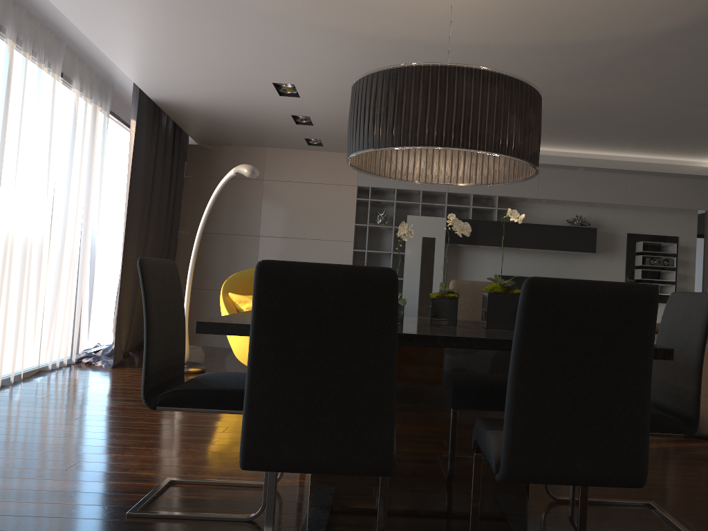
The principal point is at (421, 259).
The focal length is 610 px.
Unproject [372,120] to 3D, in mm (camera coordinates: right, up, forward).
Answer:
(-181, 518, 2271)

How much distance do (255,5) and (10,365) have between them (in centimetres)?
315

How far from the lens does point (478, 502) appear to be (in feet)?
6.91

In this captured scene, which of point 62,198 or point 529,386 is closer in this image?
point 529,386

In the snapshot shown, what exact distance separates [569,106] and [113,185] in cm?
479

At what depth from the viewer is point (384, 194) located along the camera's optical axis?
794 centimetres

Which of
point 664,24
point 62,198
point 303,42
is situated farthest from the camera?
point 62,198

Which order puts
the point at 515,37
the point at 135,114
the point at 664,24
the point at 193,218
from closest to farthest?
the point at 664,24, the point at 515,37, the point at 135,114, the point at 193,218

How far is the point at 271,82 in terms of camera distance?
499cm

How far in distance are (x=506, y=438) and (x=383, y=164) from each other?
1341mm

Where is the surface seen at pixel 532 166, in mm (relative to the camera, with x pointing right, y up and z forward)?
(433, 362, 2366)

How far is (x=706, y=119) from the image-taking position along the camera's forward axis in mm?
5879

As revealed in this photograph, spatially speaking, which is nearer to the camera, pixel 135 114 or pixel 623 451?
pixel 623 451

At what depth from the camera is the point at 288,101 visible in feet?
18.1

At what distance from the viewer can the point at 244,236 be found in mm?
7498

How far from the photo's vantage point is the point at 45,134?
4.73 meters

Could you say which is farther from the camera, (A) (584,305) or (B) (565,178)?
(B) (565,178)

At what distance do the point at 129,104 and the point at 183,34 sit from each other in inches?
119

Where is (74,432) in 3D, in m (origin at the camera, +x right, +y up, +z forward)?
(-1.90, -0.95, 3.33)

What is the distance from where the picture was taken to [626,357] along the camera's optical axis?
5.37ft

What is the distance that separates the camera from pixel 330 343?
62.7 inches

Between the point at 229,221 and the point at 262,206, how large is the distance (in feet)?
1.51

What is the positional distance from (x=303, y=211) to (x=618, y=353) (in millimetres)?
6264
